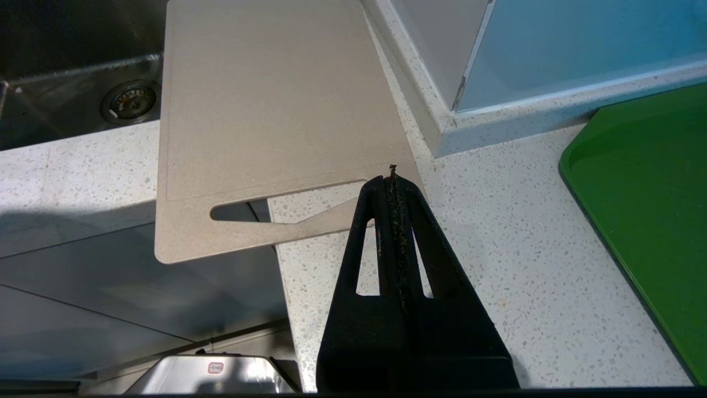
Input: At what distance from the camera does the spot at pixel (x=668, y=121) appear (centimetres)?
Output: 35.5 centimetres.
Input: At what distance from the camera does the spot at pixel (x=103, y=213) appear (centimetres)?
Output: 33.1 centimetres.
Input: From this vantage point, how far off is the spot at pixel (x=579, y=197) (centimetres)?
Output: 32.6 centimetres.
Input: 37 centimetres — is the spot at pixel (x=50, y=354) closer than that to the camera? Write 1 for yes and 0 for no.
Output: 0
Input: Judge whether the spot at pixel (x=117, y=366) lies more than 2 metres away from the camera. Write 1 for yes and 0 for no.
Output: 0
